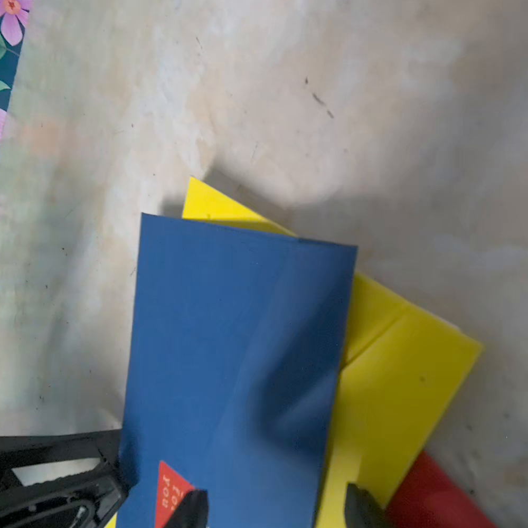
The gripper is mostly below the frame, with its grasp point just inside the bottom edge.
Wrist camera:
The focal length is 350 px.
the yellow envelope axial distance ahead of gripper = 5 millimetres
the yellow envelope offset left or right of the fingertips = right by 33 millimetres
